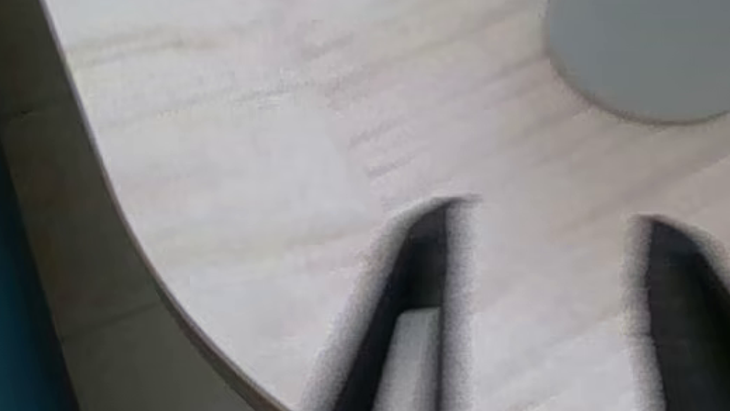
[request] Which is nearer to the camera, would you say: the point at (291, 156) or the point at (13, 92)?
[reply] The point at (291, 156).
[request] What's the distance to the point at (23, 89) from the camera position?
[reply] Roughly 47.6 in.
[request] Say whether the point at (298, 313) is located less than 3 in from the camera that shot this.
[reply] Nope.
